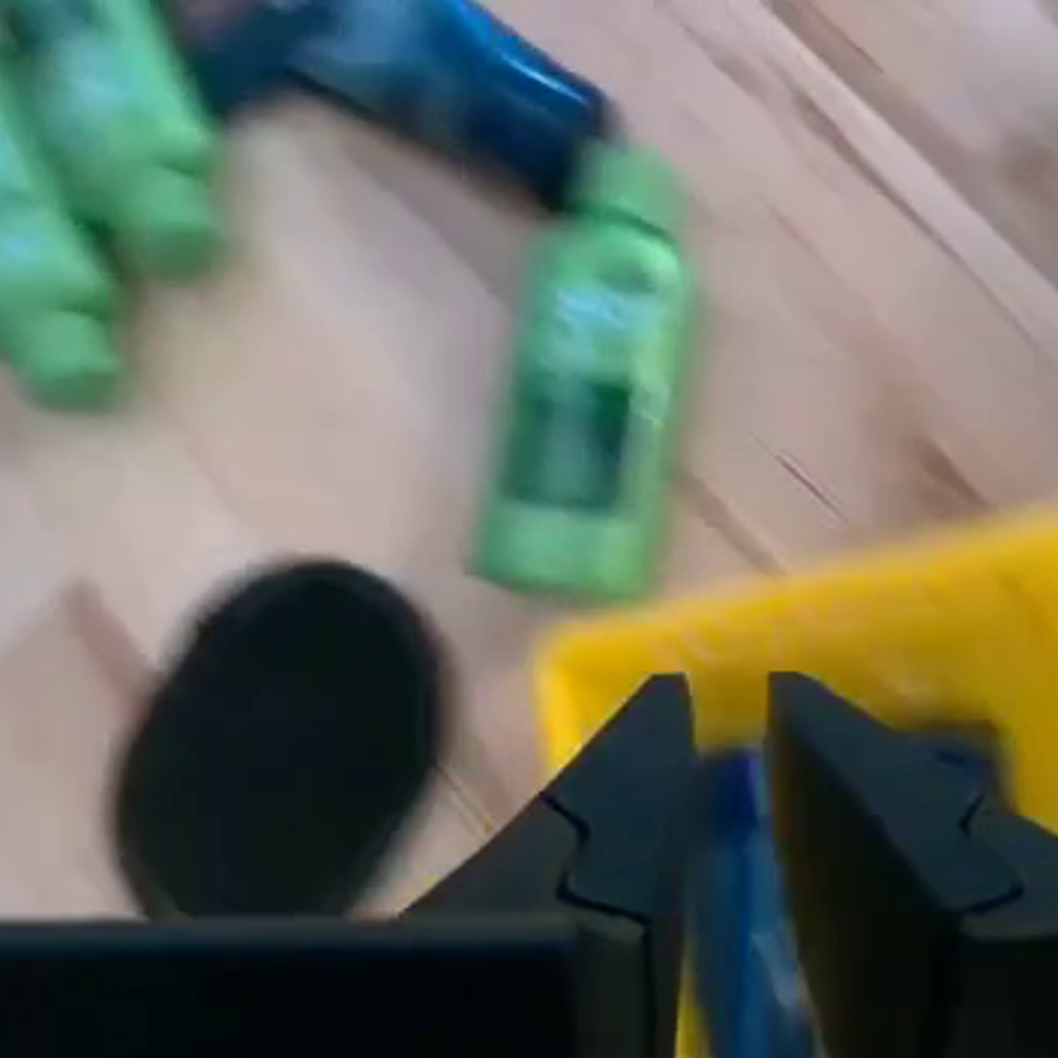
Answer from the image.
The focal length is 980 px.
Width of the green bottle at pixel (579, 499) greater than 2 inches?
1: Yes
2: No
2
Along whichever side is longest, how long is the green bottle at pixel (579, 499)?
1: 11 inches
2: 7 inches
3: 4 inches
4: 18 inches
3
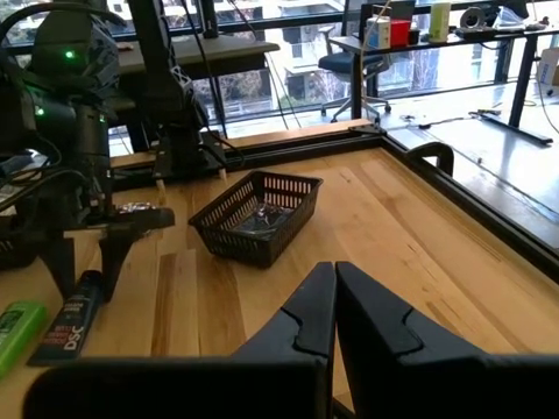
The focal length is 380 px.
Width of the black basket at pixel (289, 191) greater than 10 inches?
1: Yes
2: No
2
